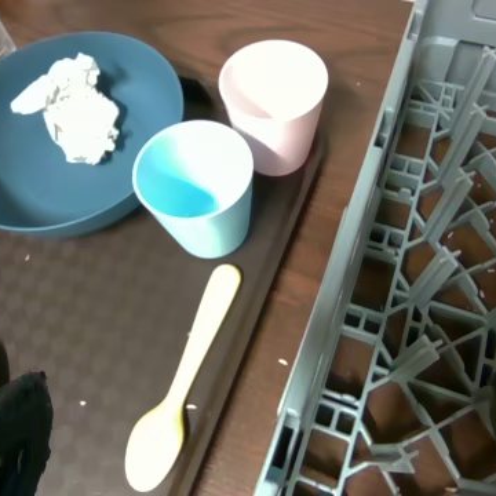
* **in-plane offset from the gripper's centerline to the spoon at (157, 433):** Left: 6.9 cm, then down: 16.1 cm.
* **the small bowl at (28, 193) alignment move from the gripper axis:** Left: 20.2 cm, then down: 4.6 cm.
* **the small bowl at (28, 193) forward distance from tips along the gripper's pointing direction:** 29.2 cm.
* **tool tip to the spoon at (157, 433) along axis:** 14.2 cm.
